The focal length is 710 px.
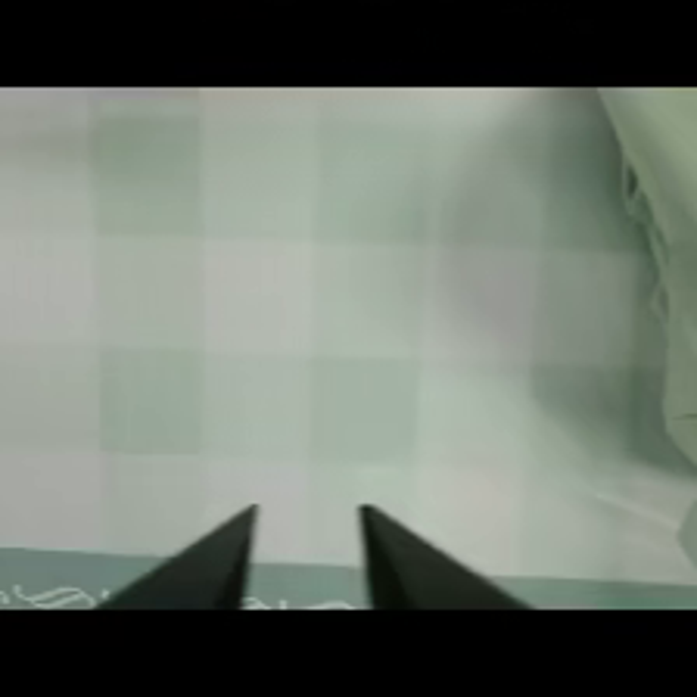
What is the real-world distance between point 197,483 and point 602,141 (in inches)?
7.65

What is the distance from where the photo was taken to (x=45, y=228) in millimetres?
265

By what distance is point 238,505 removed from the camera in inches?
11.04

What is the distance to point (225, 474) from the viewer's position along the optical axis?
0.28m

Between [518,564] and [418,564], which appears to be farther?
[518,564]

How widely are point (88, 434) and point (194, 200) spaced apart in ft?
0.32

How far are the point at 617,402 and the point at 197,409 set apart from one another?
159 mm

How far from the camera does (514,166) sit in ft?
0.84

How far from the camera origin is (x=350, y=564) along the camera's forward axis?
28.1cm

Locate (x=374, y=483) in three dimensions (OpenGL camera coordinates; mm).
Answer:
(28, -38, -277)

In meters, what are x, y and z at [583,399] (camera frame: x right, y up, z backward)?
(0.106, -0.005, -0.269)

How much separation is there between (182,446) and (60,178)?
0.11 m

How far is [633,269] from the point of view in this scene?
26.0 centimetres

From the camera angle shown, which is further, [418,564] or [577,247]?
[577,247]

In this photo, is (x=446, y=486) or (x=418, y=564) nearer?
(x=418, y=564)

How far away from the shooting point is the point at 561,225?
0.848ft

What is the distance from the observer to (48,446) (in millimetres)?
279

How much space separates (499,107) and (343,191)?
0.06 metres

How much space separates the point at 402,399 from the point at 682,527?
0.12 m

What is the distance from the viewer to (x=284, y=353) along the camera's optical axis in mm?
270

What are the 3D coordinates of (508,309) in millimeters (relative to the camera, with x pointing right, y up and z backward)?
(76, 29, -265)
